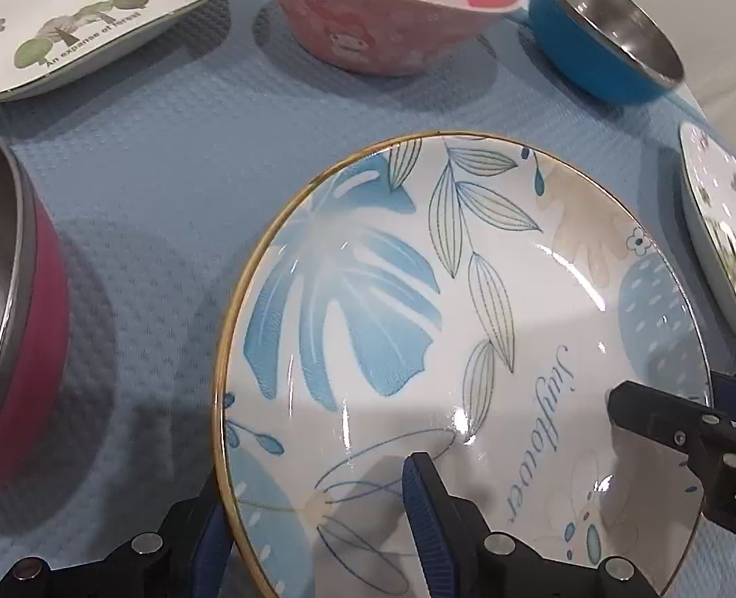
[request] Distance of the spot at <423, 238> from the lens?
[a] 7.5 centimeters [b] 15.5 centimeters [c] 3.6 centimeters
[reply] [b]
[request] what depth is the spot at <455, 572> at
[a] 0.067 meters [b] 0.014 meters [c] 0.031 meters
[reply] [a]
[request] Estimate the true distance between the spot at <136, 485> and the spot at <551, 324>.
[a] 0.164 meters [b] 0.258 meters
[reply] [a]
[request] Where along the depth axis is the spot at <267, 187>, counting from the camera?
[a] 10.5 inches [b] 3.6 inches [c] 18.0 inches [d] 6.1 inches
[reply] [d]
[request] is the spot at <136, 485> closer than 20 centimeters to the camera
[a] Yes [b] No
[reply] [a]
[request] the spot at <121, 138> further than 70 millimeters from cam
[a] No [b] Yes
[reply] [b]
